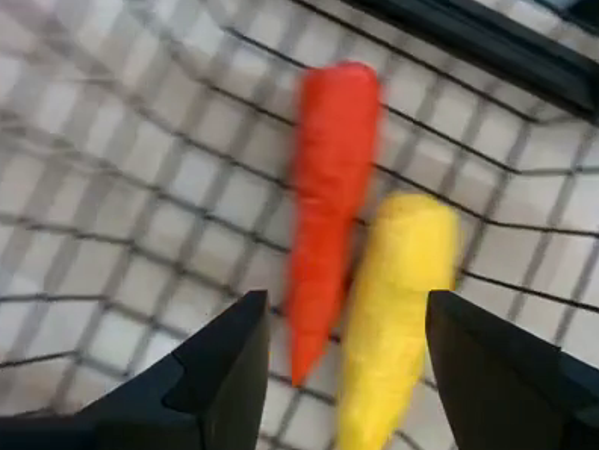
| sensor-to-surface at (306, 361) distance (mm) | 223 |
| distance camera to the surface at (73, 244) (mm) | 235 |
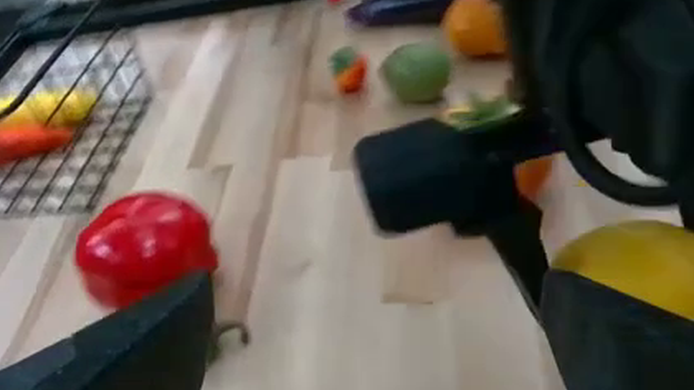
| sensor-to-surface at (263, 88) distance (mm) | 530 |
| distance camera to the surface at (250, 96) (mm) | 525 |
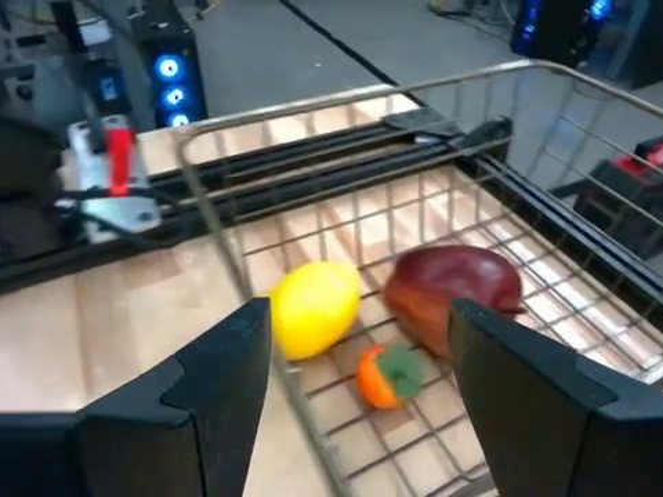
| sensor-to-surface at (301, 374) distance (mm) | 274 |
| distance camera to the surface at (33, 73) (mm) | 2107 |
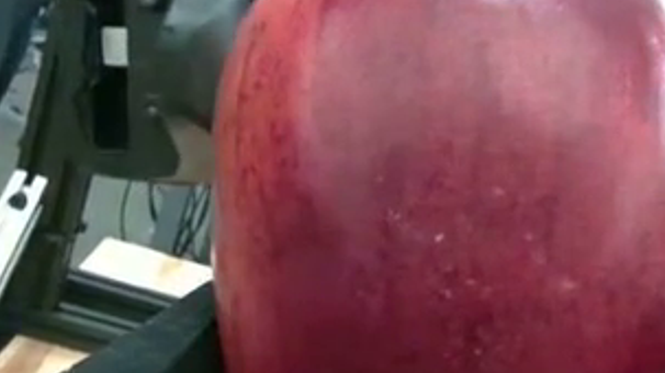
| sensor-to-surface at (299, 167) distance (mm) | 70 |
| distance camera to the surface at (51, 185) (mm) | 445 |
